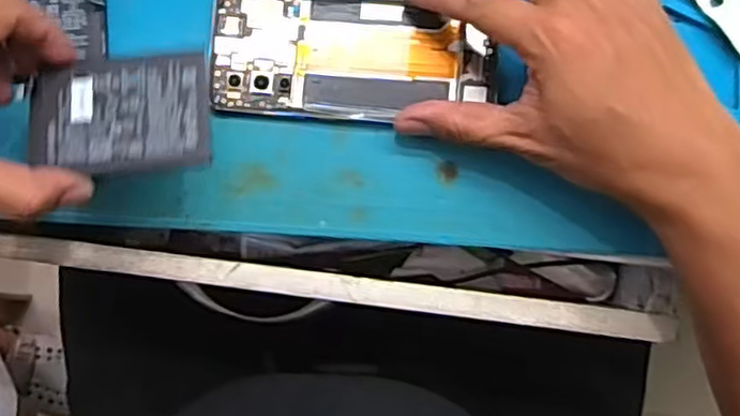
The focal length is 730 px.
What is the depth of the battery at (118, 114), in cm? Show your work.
Edge pixels: (27, 124), (211, 110)
Actual span: about 9.1 cm
Span in the image = sqrt((211 - 27)^2 + (124 - 110)^2) = 185 px
Depth = focal length * actual span / span in the image = 730 * 9.1 / 185 = 35.9 cm
